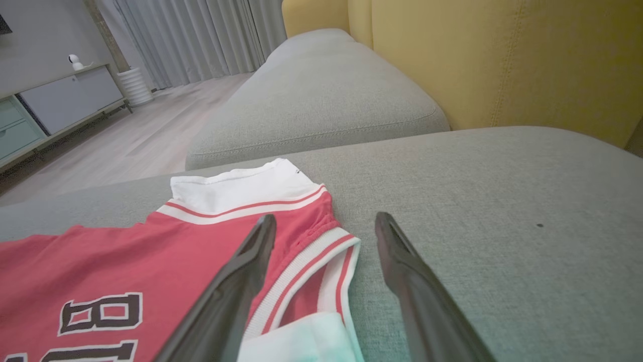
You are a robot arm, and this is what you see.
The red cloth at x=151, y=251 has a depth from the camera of 19.1 centimeters.
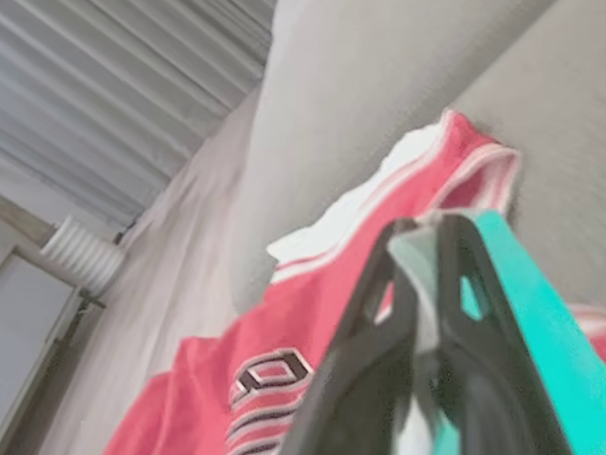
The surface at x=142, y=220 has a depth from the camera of 405.5 centimeters.
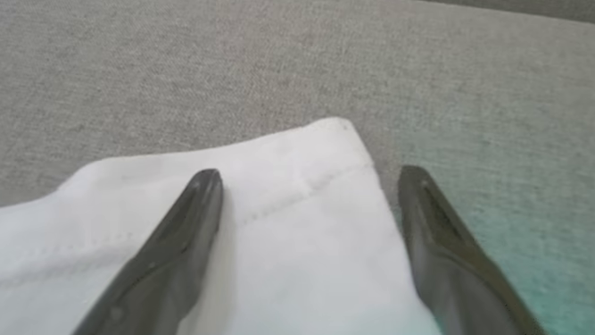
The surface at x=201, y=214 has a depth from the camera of 9.1 centimeters.
